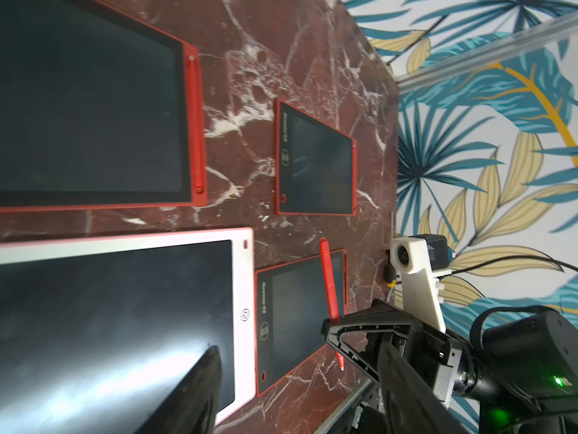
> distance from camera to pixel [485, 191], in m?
0.595 m
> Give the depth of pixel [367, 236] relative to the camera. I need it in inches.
21.0 in
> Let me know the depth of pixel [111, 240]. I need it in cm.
19.0 cm
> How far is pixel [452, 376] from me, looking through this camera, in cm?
19.4 cm
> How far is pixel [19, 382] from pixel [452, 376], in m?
0.304 m
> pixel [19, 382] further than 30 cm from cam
no
